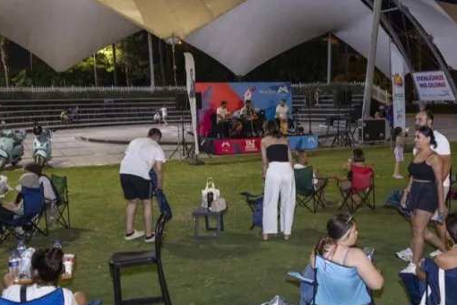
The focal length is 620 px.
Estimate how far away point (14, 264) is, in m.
4.97
